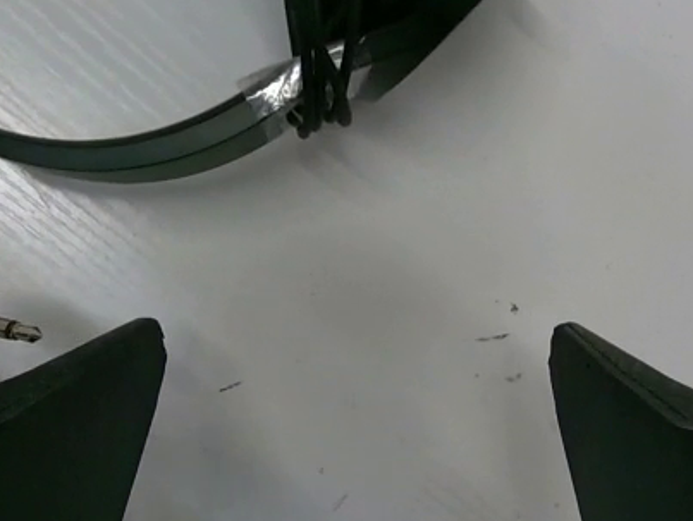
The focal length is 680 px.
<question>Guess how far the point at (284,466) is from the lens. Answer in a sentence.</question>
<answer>Its depth is about 191 millimetres.</answer>
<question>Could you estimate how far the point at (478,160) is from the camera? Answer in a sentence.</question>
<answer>The point at (478,160) sits about 206 millimetres away.</answer>
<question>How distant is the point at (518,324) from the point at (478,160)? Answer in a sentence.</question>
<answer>It's about 52 millimetres.</answer>
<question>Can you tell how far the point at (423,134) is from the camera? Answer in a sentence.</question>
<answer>It's roughly 202 millimetres from the lens.</answer>
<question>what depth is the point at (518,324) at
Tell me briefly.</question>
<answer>Roughly 209 millimetres.</answer>
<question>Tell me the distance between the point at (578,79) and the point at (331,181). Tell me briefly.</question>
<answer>Straight line: 89 millimetres.</answer>
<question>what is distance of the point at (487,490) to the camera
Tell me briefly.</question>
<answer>206 millimetres or so.</answer>
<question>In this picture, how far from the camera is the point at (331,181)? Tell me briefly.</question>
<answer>195 millimetres from the camera.</answer>
